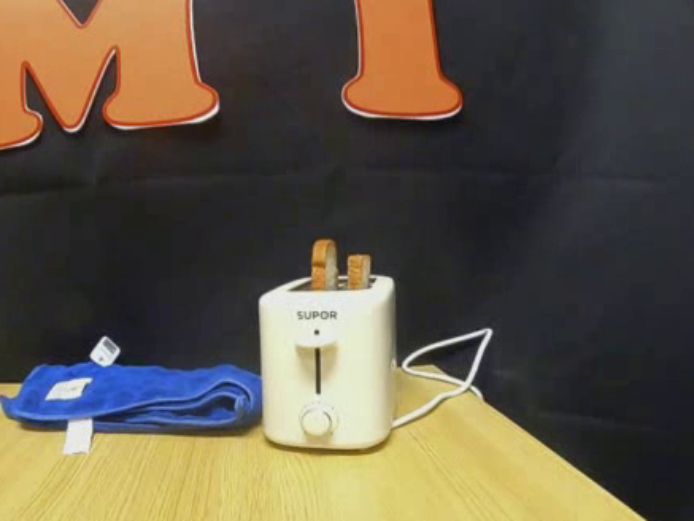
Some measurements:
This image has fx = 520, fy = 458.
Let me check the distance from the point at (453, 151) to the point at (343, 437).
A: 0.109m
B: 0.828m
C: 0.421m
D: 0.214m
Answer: C
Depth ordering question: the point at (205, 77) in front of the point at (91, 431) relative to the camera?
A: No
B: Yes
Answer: A
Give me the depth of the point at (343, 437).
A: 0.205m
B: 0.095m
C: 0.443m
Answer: C
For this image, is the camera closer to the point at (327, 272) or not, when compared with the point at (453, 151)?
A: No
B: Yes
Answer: B
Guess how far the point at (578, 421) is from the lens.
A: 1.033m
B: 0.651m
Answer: B
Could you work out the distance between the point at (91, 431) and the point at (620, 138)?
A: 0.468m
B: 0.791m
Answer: B
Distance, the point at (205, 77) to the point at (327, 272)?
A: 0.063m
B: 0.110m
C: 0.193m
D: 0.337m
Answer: D
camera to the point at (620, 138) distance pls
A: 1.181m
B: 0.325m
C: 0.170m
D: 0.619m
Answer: D
